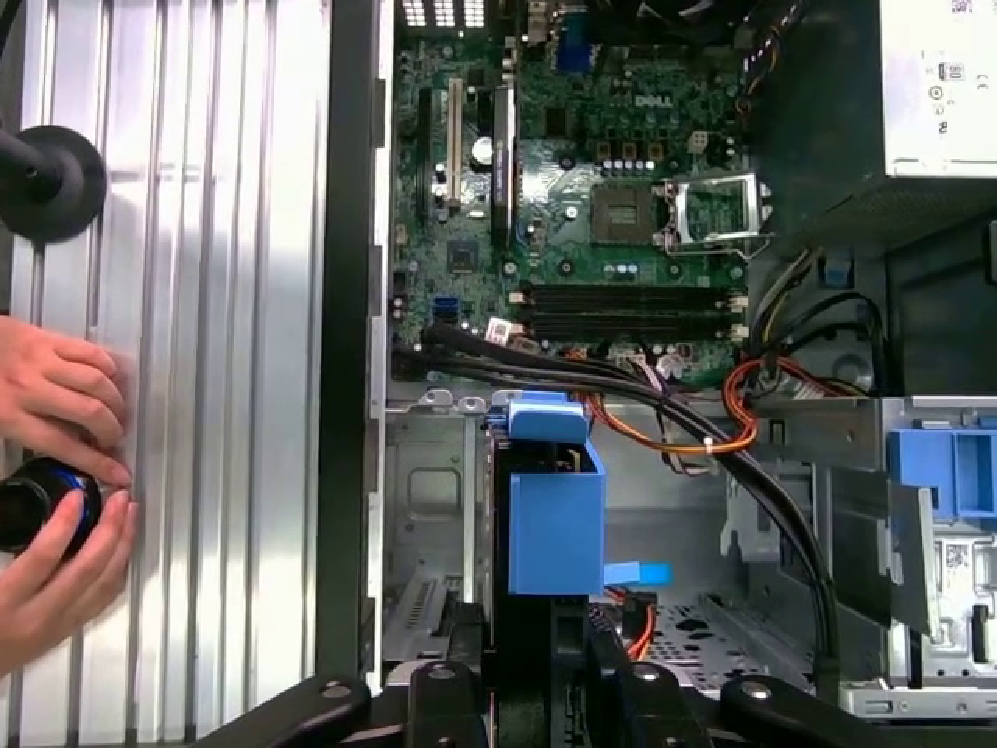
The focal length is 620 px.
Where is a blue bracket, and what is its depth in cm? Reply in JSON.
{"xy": [951, 460], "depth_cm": 26.7}
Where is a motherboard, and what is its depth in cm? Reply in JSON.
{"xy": [541, 148], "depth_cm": 43.0}
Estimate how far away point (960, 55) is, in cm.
29.1
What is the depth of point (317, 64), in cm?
44.9
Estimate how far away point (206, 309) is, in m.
0.437
